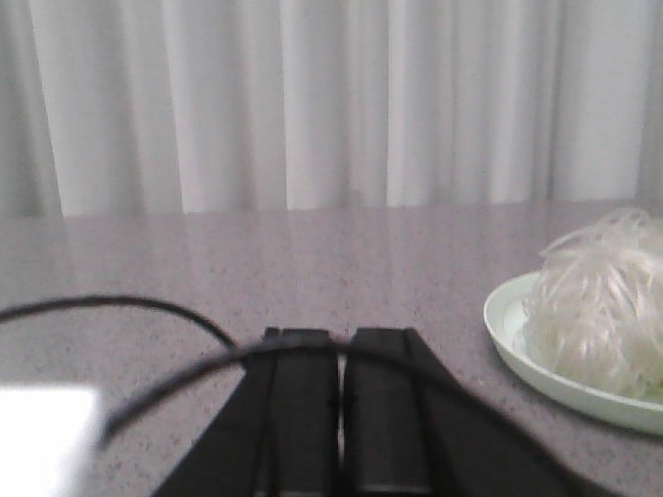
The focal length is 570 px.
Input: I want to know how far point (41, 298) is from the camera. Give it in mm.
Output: 480
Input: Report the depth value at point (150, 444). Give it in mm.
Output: 287
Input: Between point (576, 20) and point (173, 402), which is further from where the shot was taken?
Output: point (576, 20)
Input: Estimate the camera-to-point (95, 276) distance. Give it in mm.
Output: 524
